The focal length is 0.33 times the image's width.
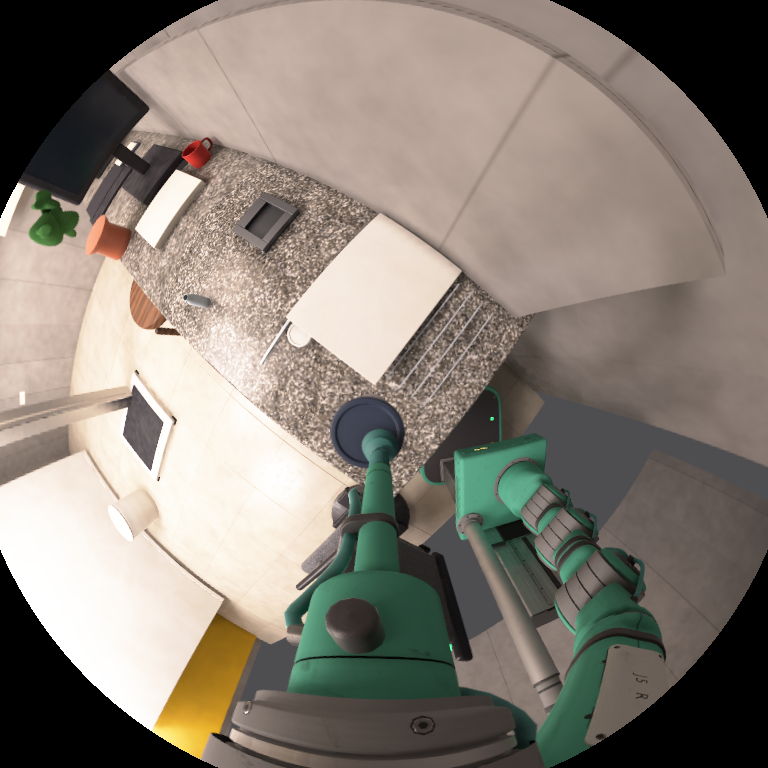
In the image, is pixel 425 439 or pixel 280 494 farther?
pixel 280 494

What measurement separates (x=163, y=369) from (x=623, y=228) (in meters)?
2.467

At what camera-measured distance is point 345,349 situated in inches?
21.63

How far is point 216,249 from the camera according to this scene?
0.567 meters

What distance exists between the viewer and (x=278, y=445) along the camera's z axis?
1.568 meters

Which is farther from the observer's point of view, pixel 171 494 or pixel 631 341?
pixel 171 494

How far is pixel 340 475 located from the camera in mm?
1596

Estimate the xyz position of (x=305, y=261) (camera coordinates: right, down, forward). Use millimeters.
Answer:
(-204, -318, 580)

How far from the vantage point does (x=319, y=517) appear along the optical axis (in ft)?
5.374

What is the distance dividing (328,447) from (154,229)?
3.285 ft

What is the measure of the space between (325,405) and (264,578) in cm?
237.1

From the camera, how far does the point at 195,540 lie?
169.5cm

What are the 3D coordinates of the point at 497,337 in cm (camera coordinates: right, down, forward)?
(29.8, -12.2, 60.9)

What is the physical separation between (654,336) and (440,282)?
0.580 meters

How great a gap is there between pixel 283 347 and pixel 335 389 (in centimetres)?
17.4

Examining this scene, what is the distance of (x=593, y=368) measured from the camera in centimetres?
71.7

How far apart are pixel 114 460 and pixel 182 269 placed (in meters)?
2.945

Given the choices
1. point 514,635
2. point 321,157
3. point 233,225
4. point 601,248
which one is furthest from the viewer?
point 233,225

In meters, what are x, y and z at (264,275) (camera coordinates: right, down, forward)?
(-0.321, -0.292, 0.582)

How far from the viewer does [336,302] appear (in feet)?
1.784

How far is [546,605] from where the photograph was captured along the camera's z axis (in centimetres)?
34.6

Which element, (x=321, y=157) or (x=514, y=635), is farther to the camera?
(x=321, y=157)

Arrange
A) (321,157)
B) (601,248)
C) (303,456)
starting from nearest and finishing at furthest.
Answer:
1. (601,248)
2. (321,157)
3. (303,456)
